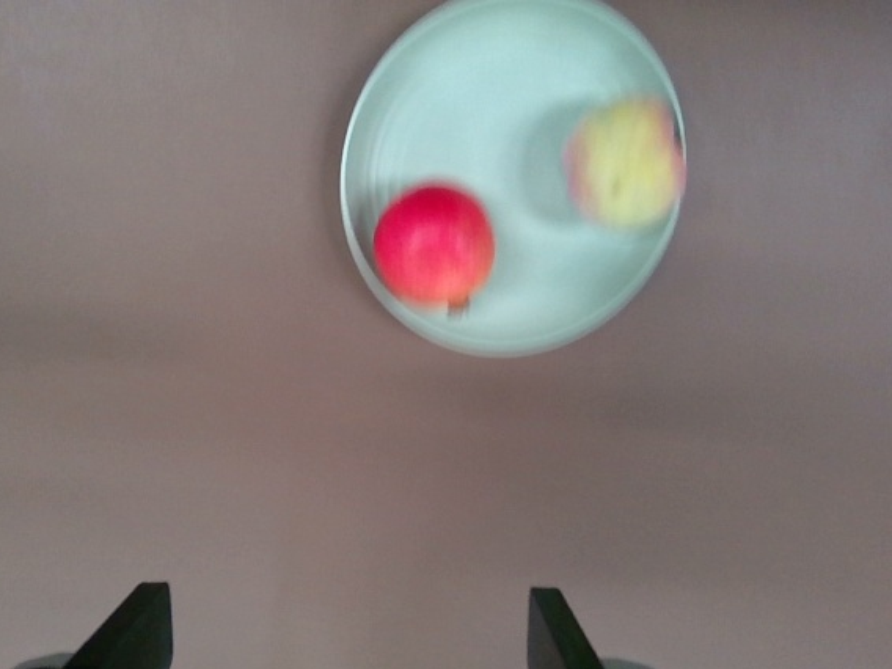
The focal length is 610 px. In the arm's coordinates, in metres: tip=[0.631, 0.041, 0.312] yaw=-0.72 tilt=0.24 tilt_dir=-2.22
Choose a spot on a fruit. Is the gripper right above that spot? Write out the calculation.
Fruit: at (434, 247)
Going straight down, the gripper lands at: (368, 313)
Error right in the image ≈ 0.041 m
Error up in the image ≈ 0.059 m
Image right, in the arm's axes = (cos(yaw), sin(yaw)) = (cos(-0.72), sin(-0.72)) = (0.752, -0.659)
Image up, in the arm's axes = (-sin(yaw), cos(yaw)) = (0.659, 0.752)
Move = error right × image right + error up × image up = 0.041 × (0.752, -0.659) + 0.059 × (0.659, 0.752) = (0.070, 0.017) m
Goal = tip + move = (0.631, 0.041) + (0.070, 0.017) = (0.701, 0.058) m
Distance to move = √(0.070² + 0.017²) = 0.072 m
Lined up (within 0.02 m)? 0.072 ≥ 0.02, so no
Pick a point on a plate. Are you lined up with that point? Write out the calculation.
Plate: at (407, 96)
Going straight down, the gripper lands at: (368, 313)
Error right in the image ≈ 0.029 m
Error up in the image ≈ 0.148 m
Image right, in the arm's axes = (cos(yaw), sin(yaw)) = (cos(-0.72), sin(-0.72)) = (0.752, -0.659)
Image up, in the arm's axes = (-sin(yaw), cos(yaw)) = (0.659, 0.752)
Move = error right × image right + error up × image up = 0.029 × (0.752, -0.659) + 0.148 × (0.659, 0.752) = (0.119, 0.092) m
Goal = tip + move = (0.631, 0.041) + (0.119, 0.092) = (0.750, 0.133) m
Distance to move = √(0.119² + 0.092²) = 0.150 m
Lined up (within 0.02 m)? 0.150 ≥ 0.02, so no
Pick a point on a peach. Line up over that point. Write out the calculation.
Peach: at (622, 159)
Going straight down, the gripper lands at: (368, 313)
Error right in the image ≈ 0.155 m
Error up in the image ≈ 0.109 m
Image right, in the arm's axes = (cos(yaw), sin(yaw)) = (cos(-0.72), sin(-0.72)) = (0.752, -0.659)
Image up, in the arm's axes = (-sin(yaw), cos(yaw)) = (0.659, 0.752)
Move = error right × image right + error up × image up = 0.155 × (0.752, -0.659) + 0.109 × (0.659, 0.752) = (0.188, -0.020) m
Goal = tip + move = (0.631, 0.041) + (0.188, -0.020) = (0.819, 0.021) m
Distance to move = √(0.188² + (-0.020)²) = 0.189 m
Already lined up (within 0.02 m)? 0.189 ≥ 0.02, so no
